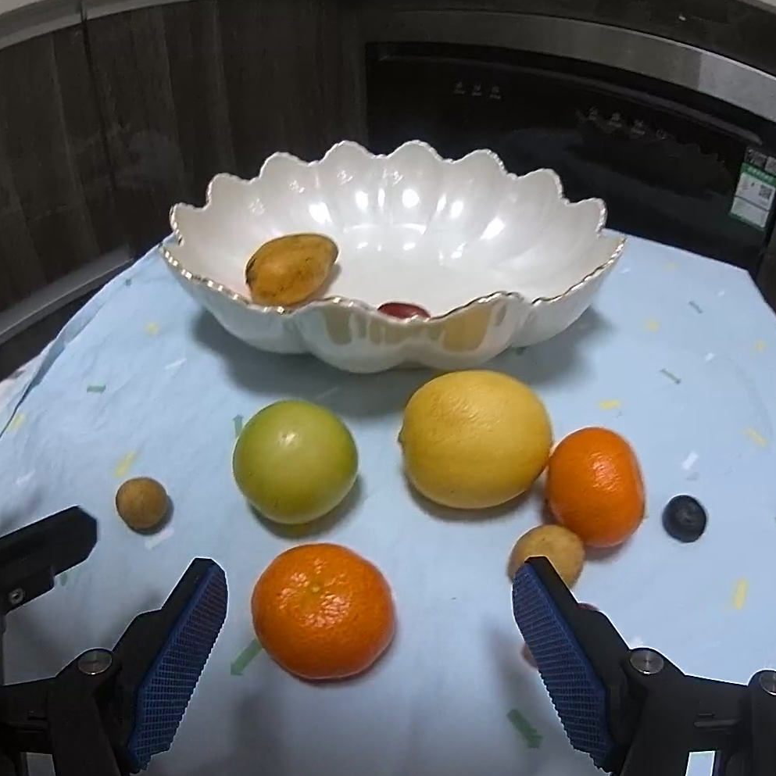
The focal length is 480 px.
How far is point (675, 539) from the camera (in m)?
0.174
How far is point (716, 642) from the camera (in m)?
0.138
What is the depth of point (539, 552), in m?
0.156
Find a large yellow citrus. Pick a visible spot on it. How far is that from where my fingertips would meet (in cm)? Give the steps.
Where the fingertips would meet: at (372, 567), depth: about 12.9 cm
Large yellow citrus: at (477, 430), depth: about 16.4 cm
Ahead = object depth - fingertip depth = 16.4 - 12.9 = 3.5 cm
Right of the fingertips: about 3.7 cm
Down from the fingertips: about -3.8 cm
Distance = sqrt(ahead^2 + right^2 + down^2) = sqrt(3.5^2 + 3.7^2 + (-3.8)^2) = 6.4 cm
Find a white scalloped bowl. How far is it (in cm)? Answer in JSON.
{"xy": [485, 248], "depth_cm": 33.9}
